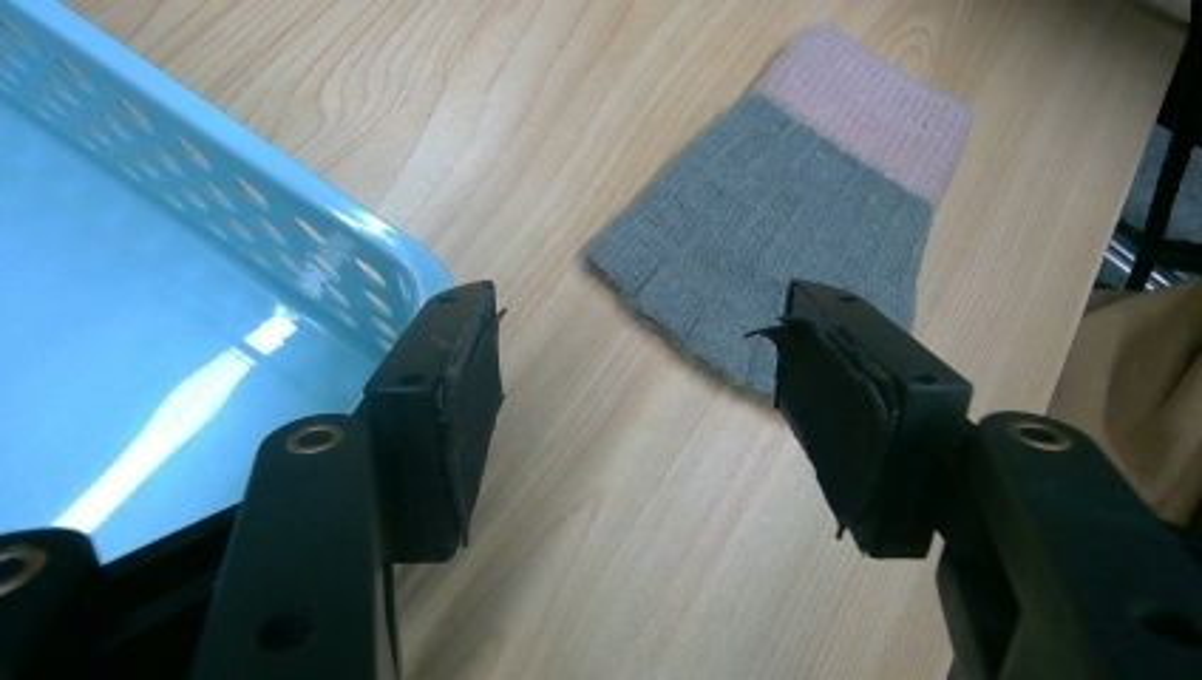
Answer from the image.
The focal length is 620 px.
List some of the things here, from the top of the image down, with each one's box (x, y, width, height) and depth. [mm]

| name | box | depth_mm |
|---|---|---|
| blue plastic basket | [0, 0, 451, 561] | 182 |
| gray pink knitted cuff | [587, 26, 383, 371] | 245 |

